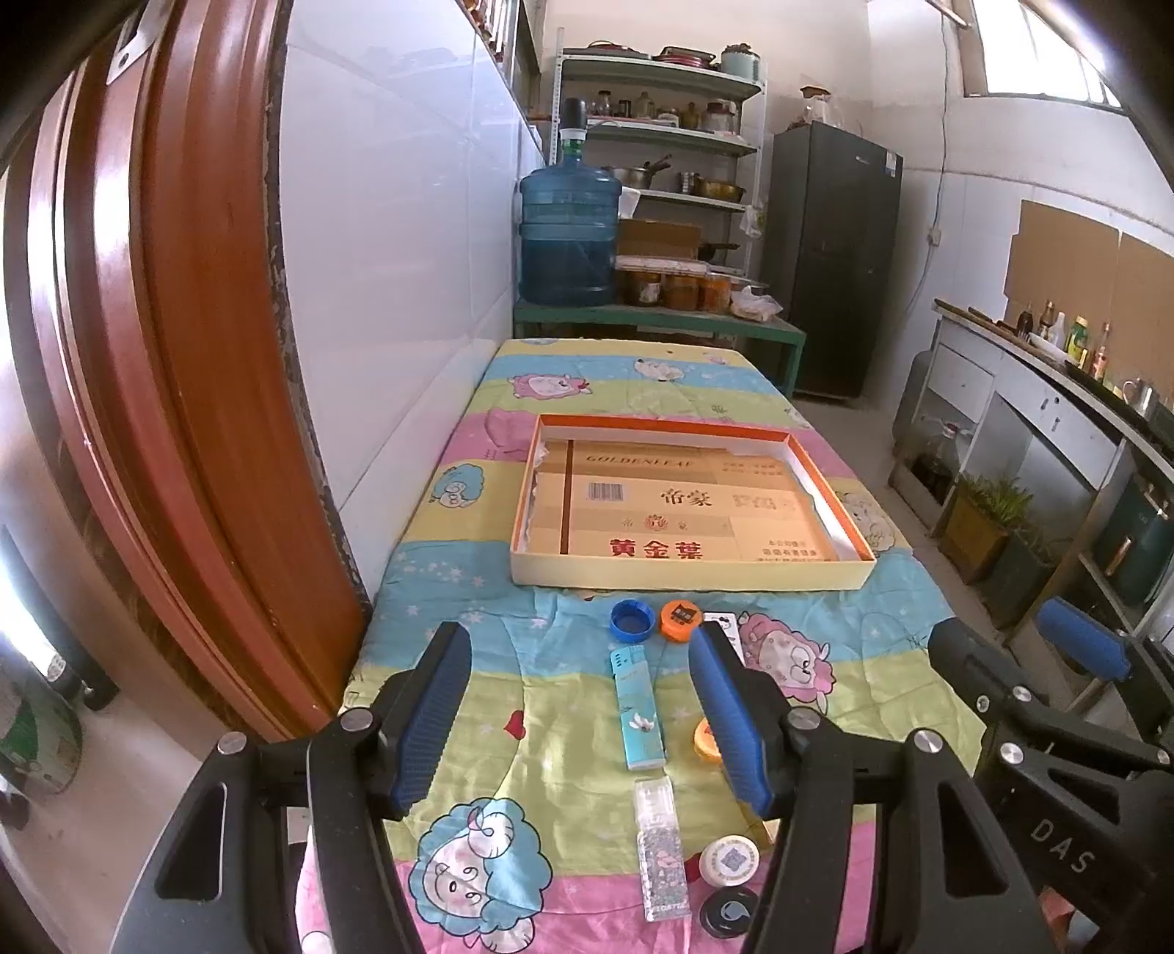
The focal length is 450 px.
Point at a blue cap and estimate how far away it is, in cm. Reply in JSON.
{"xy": [631, 618], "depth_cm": 31.2}
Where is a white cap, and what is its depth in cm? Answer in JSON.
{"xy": [728, 861], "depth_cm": 16.6}
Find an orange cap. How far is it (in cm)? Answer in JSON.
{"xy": [679, 617], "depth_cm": 29.9}
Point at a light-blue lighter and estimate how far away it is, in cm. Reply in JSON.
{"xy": [636, 718], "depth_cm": 23.9}
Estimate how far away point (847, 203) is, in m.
1.480
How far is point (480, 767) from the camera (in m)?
0.216
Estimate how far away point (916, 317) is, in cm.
168.1
